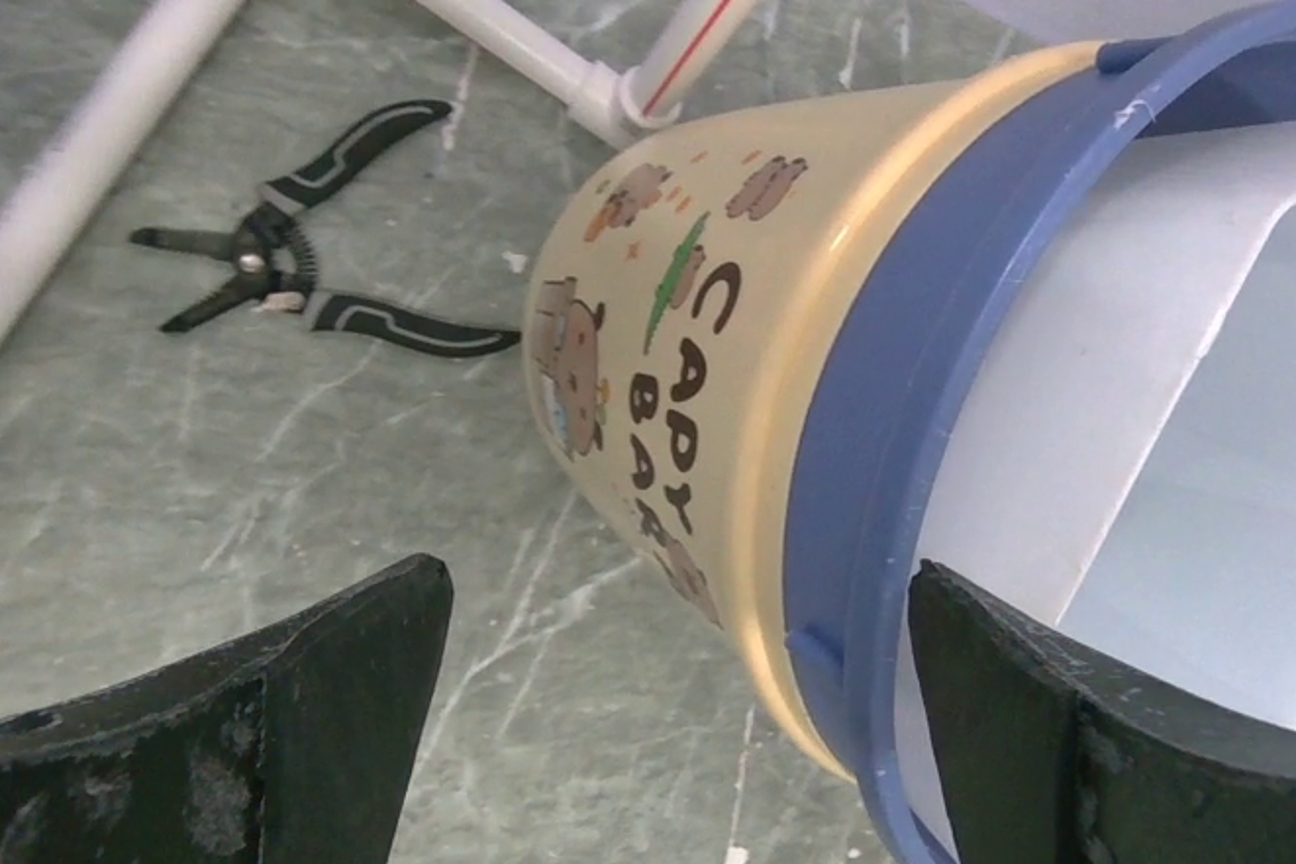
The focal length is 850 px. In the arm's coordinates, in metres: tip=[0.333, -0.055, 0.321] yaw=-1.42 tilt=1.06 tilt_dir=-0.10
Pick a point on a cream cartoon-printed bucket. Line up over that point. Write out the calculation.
Cream cartoon-printed bucket: at (667, 375)
Spot straight below the gripper: (447, 571)
Gap right in the image ~ 0.028 m
Gap up in the image ~ 0.055 m
Image right, in the arm's axes = (cos(yaw), sin(yaw)) = (cos(-1.42), sin(-1.42)) = (0.150, -0.989)
Image up, in the arm's axes = (-sin(yaw), cos(yaw)) = (0.989, 0.150)
Move = gap right * image right + gap up * image up = 0.028 * (0.150, -0.989) + 0.055 * (0.989, 0.150) = (0.059, -0.019) m
Target = tip + move = (0.333, -0.055) + (0.059, -0.019) = (0.392, -0.074) m
Distance to move = sqrt(0.059**2 + (-0.019)**2) = 0.062 m
Lined up already (within 0.02 m)? 0.062 >= 0.02, so no
